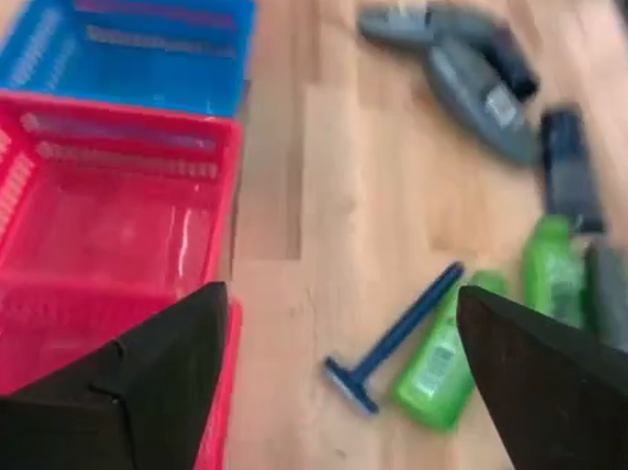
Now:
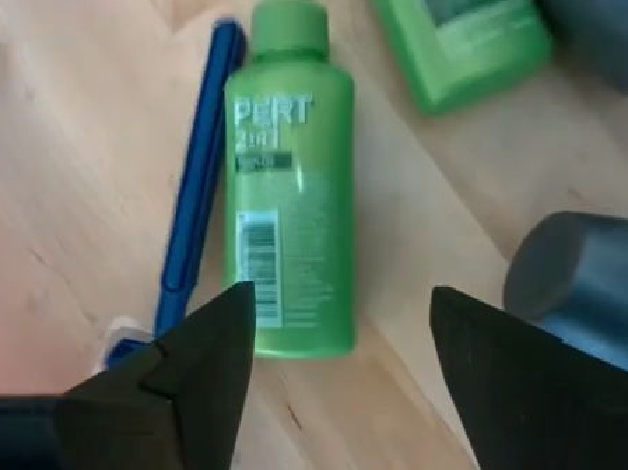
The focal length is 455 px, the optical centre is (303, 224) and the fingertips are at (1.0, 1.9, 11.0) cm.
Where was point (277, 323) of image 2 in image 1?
[430, 394]
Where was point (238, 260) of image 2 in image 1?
[429, 358]
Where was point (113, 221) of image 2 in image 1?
[356, 303]
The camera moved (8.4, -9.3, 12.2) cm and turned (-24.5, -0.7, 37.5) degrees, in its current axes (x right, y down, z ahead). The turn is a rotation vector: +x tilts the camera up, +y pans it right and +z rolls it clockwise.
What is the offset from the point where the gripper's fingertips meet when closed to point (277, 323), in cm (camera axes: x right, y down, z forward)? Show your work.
In image 1: (430, 394)
Lens distortion: small
With the camera's turn undone = (430, 394) rotated by (24.5, 0.7, -37.5) degrees = (447, 95)
Parallax in y = 95 - 323 = -228 px
Pixels from centre = 95 - 224 = -129 px
Depth = (focal length * move down - pixels from centre * move ahead) / parallax = (455 * (-9.3) - (-129) * 12.2) / (-228) = (-4231.5 - (-1573.8)) / (-228) = -2657.7 / (-228) = 11.7 cm
Right of the camera = (x - centre x) * depth / focal length = (277 - 303) * 11.7 / 455 = -0.7 cm
Down from the camera = (y - centre y) * depth / focal length = (323 - 224) * 11.7 / 455 = 2.5 cm
From the fingertips = (right, down, depth) - fingertips = (-0.7, 2.5, 11.7) - (1.0, 1.9, 11.0) = (-1.7, 0.6, 0.7) cm
If I closed now, would that point be between the fingertips? yes
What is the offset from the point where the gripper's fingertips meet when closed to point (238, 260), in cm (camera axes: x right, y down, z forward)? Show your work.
In image 1: (429, 358)
Lens distortion: small
With the camera's turn undone = (429, 358) rotated by (24.5, 0.7, -37.5) degrees = (429, 66)
Parallax in y = 66 - 260 = -194 px
Pixels from centre = 66 - 224 = -158 px
Depth = (focal length * move down - pixels from centre * move ahead) / parallax = (455 * (-9.3) - (-158) * 12.2) / (-194) = (-4231.5 - (-1927.6)) / (-194) = -2303.9 / (-194) = 11.9 cm
Right of the camera = (x - centre x) * depth / focal length = (238 - 303) * 11.9 / 455 = -1.7 cm
Down from the camera = (y - centre y) * depth / focal length = (260 - 224) * 11.9 / 455 = 0.9 cm
From the fingertips = (right, down, depth) - fingertips = (-1.7, 0.9, 11.9) - (1.0, 1.9, 11.0) = (-2.7, -1.0, 0.9) cm
If I closed now, would that point be between the fingertips? maybe
